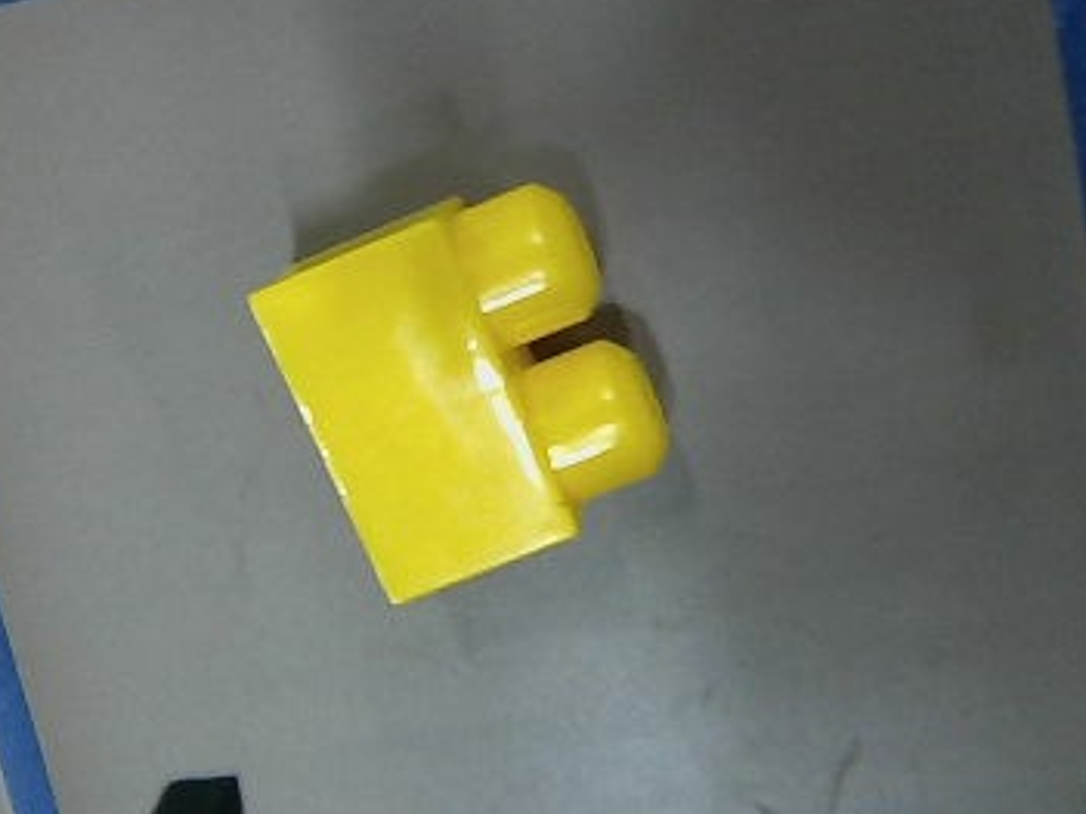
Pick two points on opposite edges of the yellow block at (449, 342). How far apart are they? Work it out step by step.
Physical size ≈ 6.2 cm
Edge pixels: (398, 225), (539, 549)
Size in the image = √((539 − 398)² + (549 − 225)²) = 353 px
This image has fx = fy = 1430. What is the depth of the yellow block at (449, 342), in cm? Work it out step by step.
Depth = focal length × physical size ÷ size in the image = 1430 × 6.2 ÷ 353 = 25.1 cm
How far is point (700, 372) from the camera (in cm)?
27.7
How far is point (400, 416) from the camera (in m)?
0.251
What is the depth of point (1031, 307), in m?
0.269
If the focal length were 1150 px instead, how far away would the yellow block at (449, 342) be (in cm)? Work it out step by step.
Depth = focal length × physical size ÷ size in the image = 1150 × 6.2 ÷ 353 = 20.2 cm
